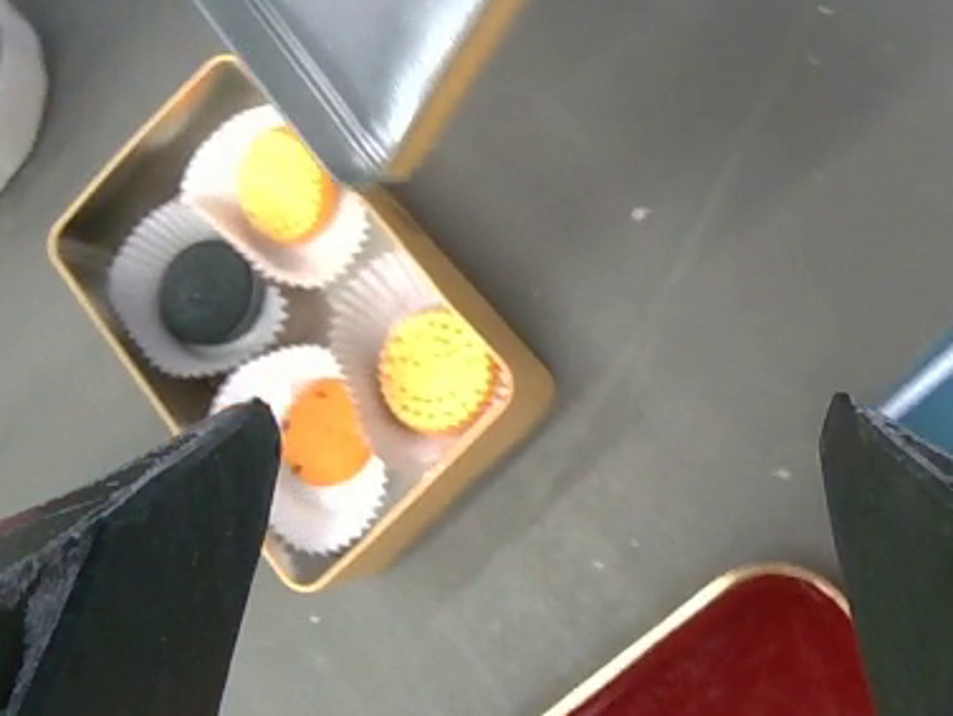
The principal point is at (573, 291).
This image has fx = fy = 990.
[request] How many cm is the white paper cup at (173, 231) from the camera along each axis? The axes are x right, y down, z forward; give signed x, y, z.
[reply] -17.4, -2.6, 43.0
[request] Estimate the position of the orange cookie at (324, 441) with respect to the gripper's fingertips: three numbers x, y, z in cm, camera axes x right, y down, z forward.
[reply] -9.7, 4.0, 25.1
